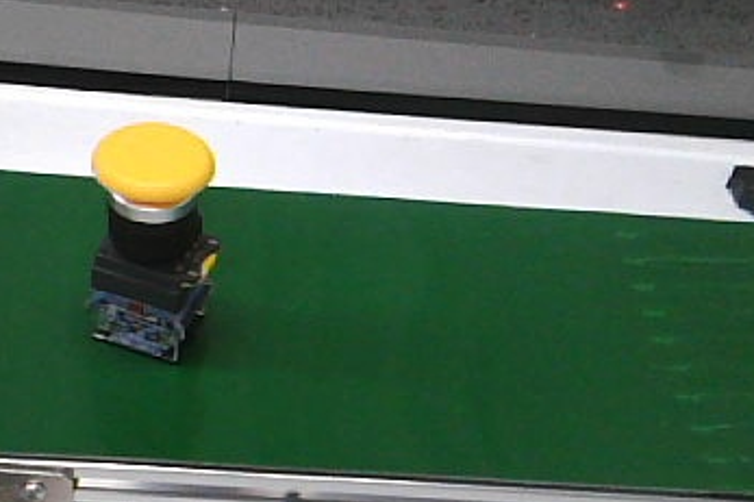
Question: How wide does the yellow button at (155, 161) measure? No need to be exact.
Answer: Just about 4 cm.

